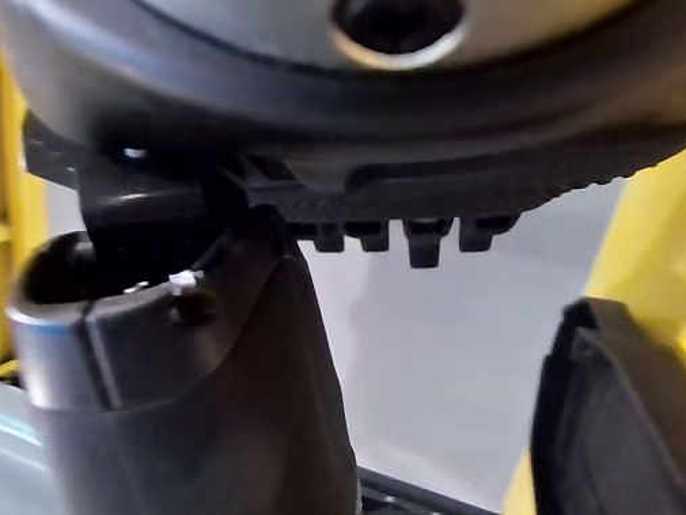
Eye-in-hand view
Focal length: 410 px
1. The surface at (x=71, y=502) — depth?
5.9 centimetres
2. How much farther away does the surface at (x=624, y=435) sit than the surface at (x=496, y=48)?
9.9 centimetres
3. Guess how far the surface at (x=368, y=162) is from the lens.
6.3 centimetres
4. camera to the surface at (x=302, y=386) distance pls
7.0 centimetres
